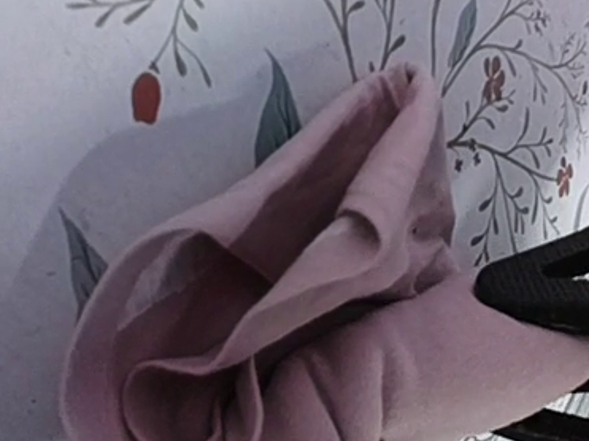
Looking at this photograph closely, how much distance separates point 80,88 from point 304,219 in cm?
4.5

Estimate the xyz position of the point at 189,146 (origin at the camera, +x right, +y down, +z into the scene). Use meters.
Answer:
(-0.018, -0.012, 0.091)

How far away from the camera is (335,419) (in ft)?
0.28

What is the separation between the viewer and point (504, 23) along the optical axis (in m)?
0.16

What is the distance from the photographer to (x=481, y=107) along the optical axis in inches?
6.04

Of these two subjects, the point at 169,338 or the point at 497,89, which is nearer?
the point at 169,338

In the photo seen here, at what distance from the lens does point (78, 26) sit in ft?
0.24

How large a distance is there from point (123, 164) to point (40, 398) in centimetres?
4.0

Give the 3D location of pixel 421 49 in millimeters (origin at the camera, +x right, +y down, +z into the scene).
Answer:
(32, -44, 131)

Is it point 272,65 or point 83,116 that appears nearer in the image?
point 83,116

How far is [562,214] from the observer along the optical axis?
0.21 m

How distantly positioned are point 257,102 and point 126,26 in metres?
0.03

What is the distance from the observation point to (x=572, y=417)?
0.376 feet

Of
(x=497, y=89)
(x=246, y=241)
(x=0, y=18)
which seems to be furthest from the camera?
(x=497, y=89)

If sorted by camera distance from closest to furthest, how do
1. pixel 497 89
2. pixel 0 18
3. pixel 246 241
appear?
pixel 0 18
pixel 246 241
pixel 497 89

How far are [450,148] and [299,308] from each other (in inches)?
3.27

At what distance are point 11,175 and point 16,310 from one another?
2.0 cm

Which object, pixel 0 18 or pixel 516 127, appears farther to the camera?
pixel 516 127

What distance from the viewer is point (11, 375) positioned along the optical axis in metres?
0.07

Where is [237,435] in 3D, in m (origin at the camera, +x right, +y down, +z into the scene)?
(-0.009, 0.034, 0.081)

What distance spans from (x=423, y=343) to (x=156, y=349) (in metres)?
0.05

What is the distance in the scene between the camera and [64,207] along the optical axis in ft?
0.25

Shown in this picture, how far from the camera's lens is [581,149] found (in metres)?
0.22
